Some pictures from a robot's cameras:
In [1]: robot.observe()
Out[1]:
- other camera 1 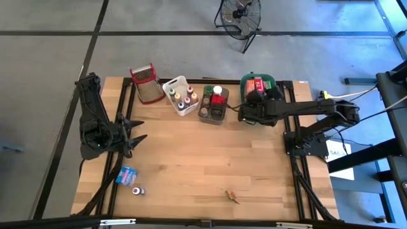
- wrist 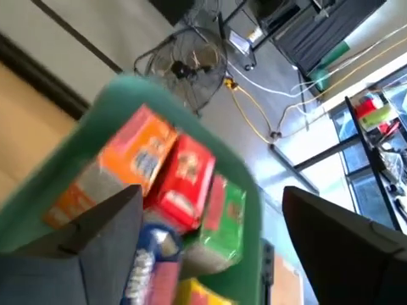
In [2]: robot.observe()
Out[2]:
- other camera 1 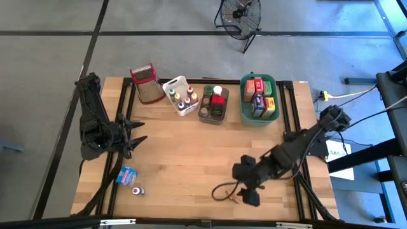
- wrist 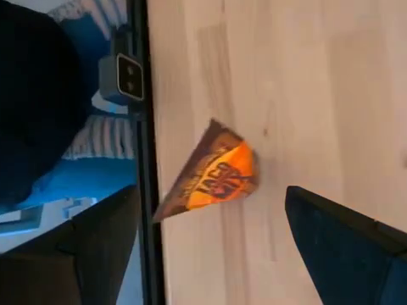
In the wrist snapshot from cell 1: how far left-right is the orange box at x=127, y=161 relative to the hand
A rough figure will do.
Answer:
5 centimetres to the left.
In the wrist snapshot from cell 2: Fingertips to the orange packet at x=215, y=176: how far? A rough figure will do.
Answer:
11 centimetres from the fingertips.
